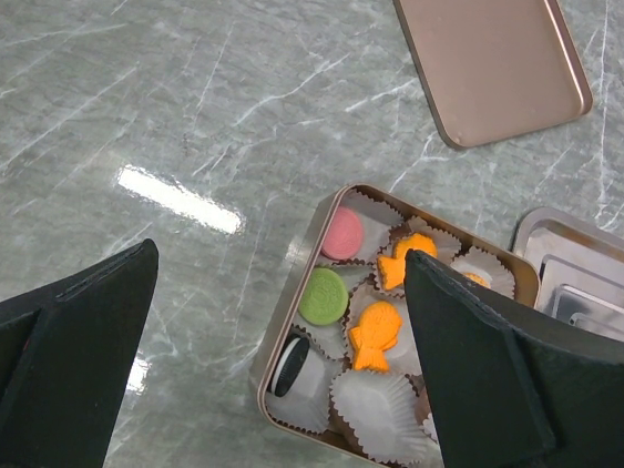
> To push the brown tin lid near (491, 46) off the farther of the photo's left and right edges, which side of it do I poke, left or right?
right
> If I crop the image to keep only what lies left of the gripper, will the brown tin lid still be in the crop?
no
